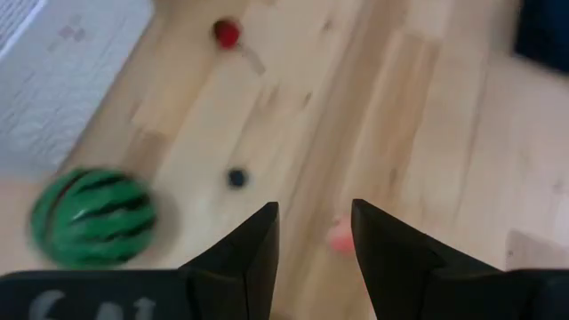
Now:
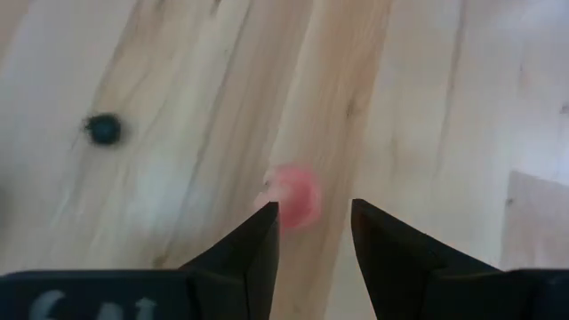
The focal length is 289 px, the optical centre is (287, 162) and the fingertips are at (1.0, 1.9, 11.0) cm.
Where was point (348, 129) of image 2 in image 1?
[390, 188]
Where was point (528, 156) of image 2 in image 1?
[526, 220]
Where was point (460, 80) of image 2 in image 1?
[474, 158]
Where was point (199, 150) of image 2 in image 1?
[291, 194]
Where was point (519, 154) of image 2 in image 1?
[519, 217]
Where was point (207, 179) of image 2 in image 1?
[295, 216]
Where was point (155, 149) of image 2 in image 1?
[264, 193]
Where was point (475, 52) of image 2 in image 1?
[486, 138]
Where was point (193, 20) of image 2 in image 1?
[291, 110]
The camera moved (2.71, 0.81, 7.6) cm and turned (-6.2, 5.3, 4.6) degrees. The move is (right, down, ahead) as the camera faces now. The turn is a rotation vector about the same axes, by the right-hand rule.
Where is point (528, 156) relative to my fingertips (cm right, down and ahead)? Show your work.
Same point in image 1: (526, 220)
Lens distortion: small
Without the rotation = (526, 220) rotated by (6.2, -5.3, -4.6) degrees = (484, 169)
Disparity in x = 484 − 528 = -44 px
Pixels from centre = 484 − 287 = 197 px
Depth = (focal length × move right − pixels from centre × move ahead) ÷ disparity = (289 × 2.71 − 197 × 7.6) ÷ (-44) = (783.19 − 1497.2) ÷ (-44) = -714.01 ÷ (-44) = 16.2 cm
Right of the camera ≈ 13.7 cm
Down from the camera ≈ -0.3 cm
From the fingertips = (right, down, depth) − fingertips = (13.7, -0.3, 16.2) − (1.0, 1.9, 11.0) = (12.7, -2.2, 5.2) cm
Between the fingers? no
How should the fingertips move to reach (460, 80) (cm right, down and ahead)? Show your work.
Same point in image 1: (474, 158)
Lens distortion: small
Without the rotation = (474, 158) rotated by (6.2, -5.3, -4.6) degrees = (438, 114)
Disparity in y = 114 − 80 = 34 px
Pixels from centre = 114 − 162 = -48 px
Depth = (focal length × move down − pixels from centre × move ahead) ÷ disparity = (289 × 0.81 − (-48) × 7.6) ÷ 34 = (234.09 − (-364.8)) ÷ 34 = 598.89 ÷ 34 = 17.6 cm
Right of the camera = (x − centre x) × depth ÷ focal length = (460 − 287) × 17.6 ÷ 289 = 10.5 cm
Down from the camera = (y − centre y) × depth ÷ focal length = (80 − 162) × 17.6 ÷ 289 = -5.0 cm
From the fingertips = (right, down, depth) − fingertips = (10.5, -5.0, 17.6) − (1.0, 1.9, 11.0) = (9.5, -6.9, 6.6) cm
Between the fingers? no
